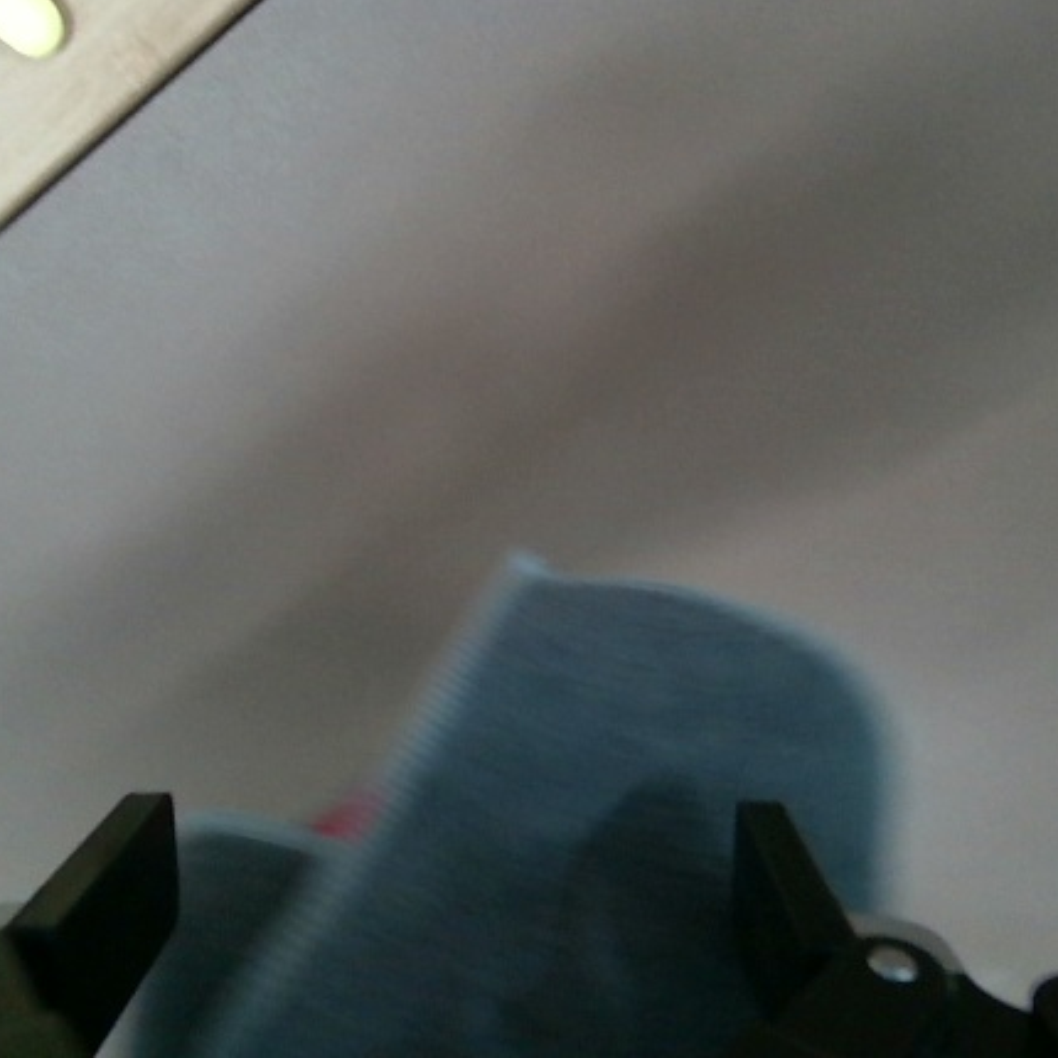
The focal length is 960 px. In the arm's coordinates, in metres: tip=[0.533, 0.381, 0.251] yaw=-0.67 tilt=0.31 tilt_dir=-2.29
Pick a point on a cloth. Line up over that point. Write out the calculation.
Cloth: at (527, 904)
Where the gripper would land: (462, 818)
Gap right in the picture ≈ 0.011 m
Gap up in the picture ≈ -0.006 m
Picture right, in the arm's axes = (cos(yaw), sin(yaw)) = (cos(-0.67), sin(-0.67)) = (0.784, -0.621)
Picture up, in the arm's axes = (-sin(yaw), cos(yaw)) = (0.621, 0.784)
Move = gap right × picture right + gap up × picture up = 0.011 × (0.784, -0.621) + (-0.006) × (0.621, 0.784) = (0.005, -0.012) m
Goal = tip + move = (0.533, 0.381) + (0.005, -0.012) = (0.538, 0.369) m
Distance to move = √(0.005² + (-0.012)²) = 0.013 m
Lined up before the move (within 0.02 m)? 0.013 < 0.02, so yes
